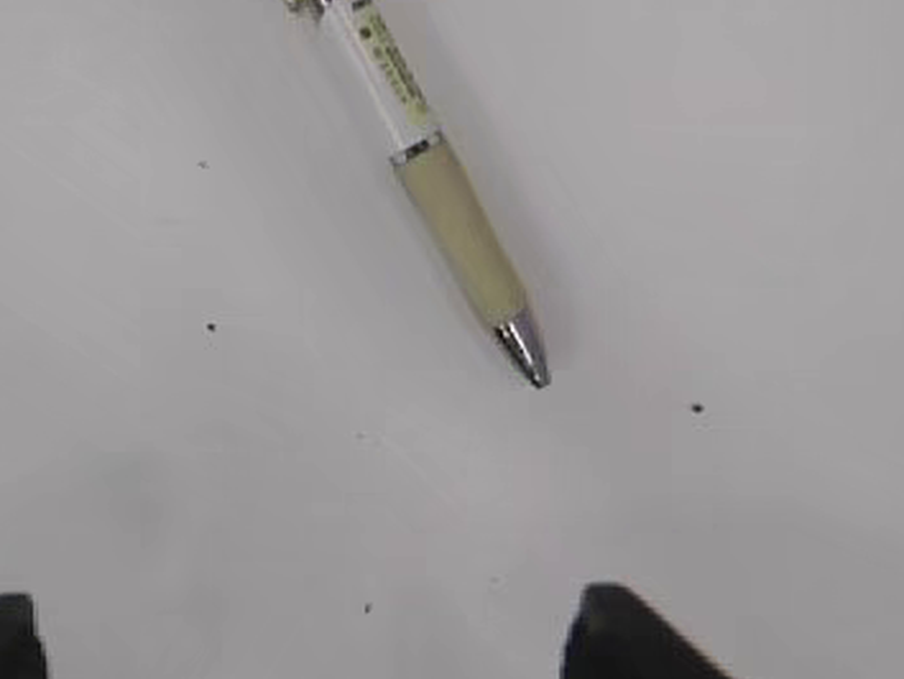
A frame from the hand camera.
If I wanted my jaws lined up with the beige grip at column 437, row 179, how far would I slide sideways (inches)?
I'd say 1 inch right.

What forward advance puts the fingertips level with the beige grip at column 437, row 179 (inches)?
5 inches along the approach axis.

